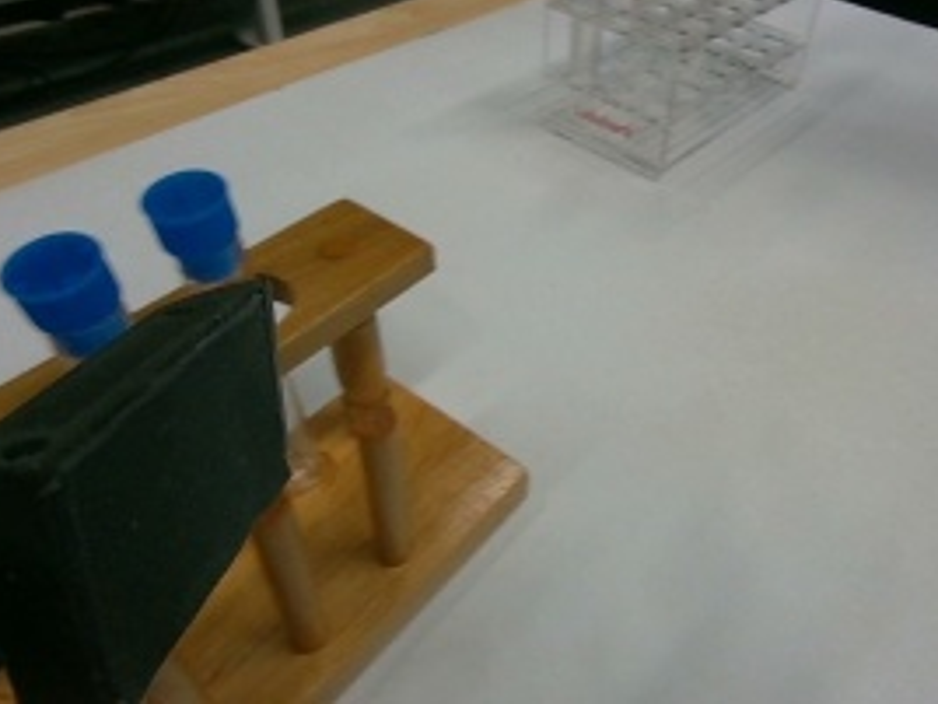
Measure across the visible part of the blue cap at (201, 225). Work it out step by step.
True span: about 1.4 cm
Opposite edges: (159, 238), (232, 216)
Span in pixels = sqrt((232 - 159)^2 + (238 - 216)^2) = 76 px
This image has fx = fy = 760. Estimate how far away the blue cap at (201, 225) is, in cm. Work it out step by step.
Depth = focal length * true span / span in pixels = 760 * 1.4 / 76 = 14.0 cm
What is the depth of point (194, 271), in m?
0.155
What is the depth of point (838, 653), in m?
0.210
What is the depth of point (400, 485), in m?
0.186
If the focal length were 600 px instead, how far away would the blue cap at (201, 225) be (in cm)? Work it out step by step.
Depth = focal length * true span / span in pixels = 600 * 1.4 / 76 = 11.1 cm
